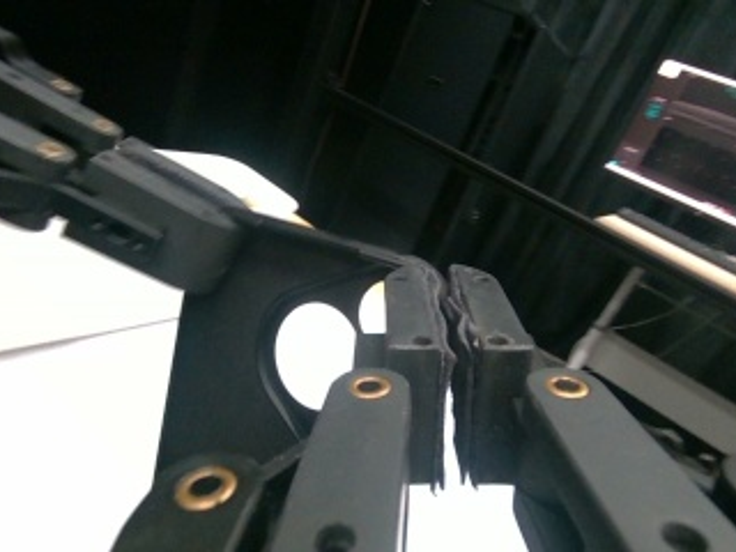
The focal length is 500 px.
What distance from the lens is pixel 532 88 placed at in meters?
1.596

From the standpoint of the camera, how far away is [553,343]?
7.039 ft

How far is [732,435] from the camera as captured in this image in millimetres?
1468

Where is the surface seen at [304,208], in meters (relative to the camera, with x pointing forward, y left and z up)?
(1.655, 0.205, 0.223)

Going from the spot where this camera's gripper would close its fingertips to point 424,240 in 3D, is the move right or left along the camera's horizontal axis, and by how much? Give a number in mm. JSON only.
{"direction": "right", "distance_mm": 174}

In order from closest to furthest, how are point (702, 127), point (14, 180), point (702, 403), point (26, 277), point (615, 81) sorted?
point (14, 180) < point (26, 277) < point (702, 127) < point (702, 403) < point (615, 81)

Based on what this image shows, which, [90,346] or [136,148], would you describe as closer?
[136,148]

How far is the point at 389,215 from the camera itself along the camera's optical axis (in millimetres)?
1708

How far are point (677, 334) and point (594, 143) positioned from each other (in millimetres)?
785

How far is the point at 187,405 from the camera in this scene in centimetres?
15.2

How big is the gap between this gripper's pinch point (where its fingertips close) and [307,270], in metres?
0.051

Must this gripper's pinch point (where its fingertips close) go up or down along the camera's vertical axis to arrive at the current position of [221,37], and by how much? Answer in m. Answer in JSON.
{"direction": "up", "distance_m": 0.577}

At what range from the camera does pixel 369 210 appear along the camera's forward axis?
1.749 meters

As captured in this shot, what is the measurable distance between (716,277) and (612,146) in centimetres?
94.5

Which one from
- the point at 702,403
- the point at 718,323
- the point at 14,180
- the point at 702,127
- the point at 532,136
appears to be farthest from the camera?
the point at 532,136

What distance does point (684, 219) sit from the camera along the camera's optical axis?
165.2 centimetres

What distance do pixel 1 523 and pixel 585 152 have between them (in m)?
2.090

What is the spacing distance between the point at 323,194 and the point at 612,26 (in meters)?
1.267

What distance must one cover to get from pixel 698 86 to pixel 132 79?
4.955 feet

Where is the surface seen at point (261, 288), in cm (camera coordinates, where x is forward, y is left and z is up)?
(14.7, 3.1, -0.4)

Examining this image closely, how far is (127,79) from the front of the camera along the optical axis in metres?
1.183

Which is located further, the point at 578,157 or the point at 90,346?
the point at 578,157

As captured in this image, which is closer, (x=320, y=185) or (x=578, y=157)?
(x=320, y=185)

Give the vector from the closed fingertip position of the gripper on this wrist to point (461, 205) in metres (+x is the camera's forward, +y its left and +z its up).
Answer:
(1.451, -0.280, 0.227)

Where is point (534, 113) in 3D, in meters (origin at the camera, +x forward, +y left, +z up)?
(2.022, -0.687, 0.668)

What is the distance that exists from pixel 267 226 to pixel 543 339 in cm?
219.3

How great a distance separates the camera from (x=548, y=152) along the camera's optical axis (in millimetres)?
2023
